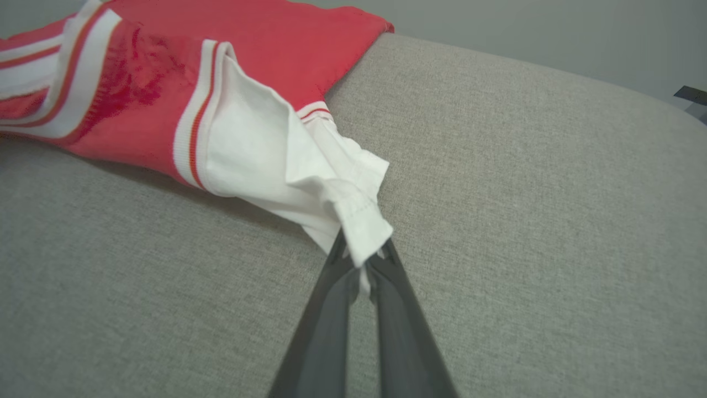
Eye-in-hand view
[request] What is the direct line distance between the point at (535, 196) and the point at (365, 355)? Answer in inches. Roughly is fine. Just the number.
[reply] 6
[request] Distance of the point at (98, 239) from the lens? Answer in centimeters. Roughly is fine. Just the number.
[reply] 15
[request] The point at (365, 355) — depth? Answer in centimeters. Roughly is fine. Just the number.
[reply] 12
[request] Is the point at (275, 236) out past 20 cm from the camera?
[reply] No.
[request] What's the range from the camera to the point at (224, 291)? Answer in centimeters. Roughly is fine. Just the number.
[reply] 14
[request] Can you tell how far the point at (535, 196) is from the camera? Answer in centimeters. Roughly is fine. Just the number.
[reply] 17
